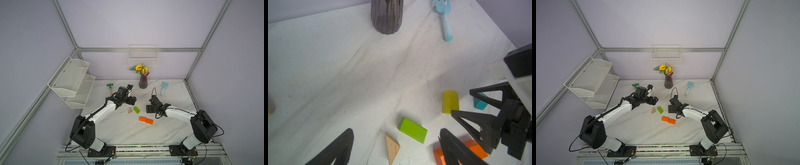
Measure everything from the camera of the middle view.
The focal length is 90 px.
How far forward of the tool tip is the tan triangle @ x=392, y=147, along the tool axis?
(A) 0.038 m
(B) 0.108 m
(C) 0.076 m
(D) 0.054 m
(D) 0.054 m
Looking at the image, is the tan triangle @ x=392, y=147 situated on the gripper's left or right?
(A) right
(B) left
(B) left
